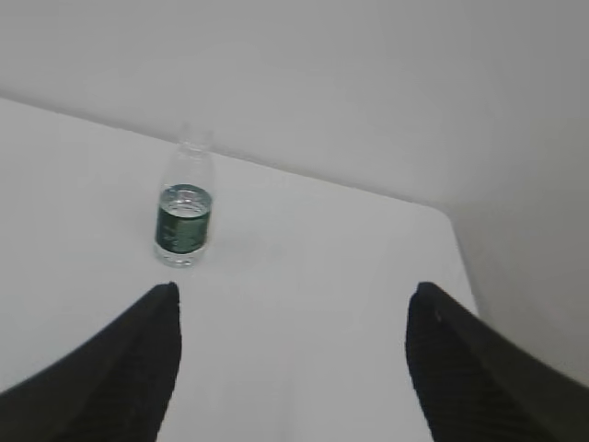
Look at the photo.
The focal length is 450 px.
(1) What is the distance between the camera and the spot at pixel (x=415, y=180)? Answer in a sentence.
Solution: The spot at pixel (x=415, y=180) appears at a camera distance of 756 millimetres.
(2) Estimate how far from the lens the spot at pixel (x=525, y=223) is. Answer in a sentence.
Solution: The spot at pixel (x=525, y=223) has a depth from the camera of 730 millimetres.
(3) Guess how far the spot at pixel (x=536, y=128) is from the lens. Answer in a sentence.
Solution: The distance between the camera and the spot at pixel (x=536, y=128) comes out to 675 millimetres.
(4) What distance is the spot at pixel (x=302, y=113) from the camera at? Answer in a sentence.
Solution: From the viewpoint of this photo, the spot at pixel (x=302, y=113) is 706 millimetres away.
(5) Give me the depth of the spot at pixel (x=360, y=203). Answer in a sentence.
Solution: The image puts the spot at pixel (x=360, y=203) at a depth of 719 millimetres.
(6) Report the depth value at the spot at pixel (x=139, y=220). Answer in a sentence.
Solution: The spot at pixel (x=139, y=220) lies at roughly 568 millimetres from the camera.
